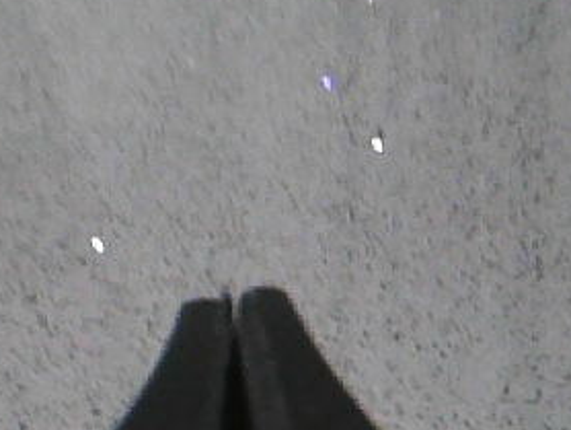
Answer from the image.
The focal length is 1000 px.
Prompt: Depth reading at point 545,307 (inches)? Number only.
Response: 13.8

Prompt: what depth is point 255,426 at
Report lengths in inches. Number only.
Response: 3.4

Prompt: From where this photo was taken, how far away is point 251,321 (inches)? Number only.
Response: 4.2

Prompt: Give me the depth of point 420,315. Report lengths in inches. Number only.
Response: 13.9

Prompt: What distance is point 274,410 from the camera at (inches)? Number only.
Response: 3.5

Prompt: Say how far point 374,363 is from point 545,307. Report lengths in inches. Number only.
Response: 2.4

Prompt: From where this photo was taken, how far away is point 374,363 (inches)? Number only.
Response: 13.5

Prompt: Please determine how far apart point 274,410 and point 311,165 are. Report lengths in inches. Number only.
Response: 12.9

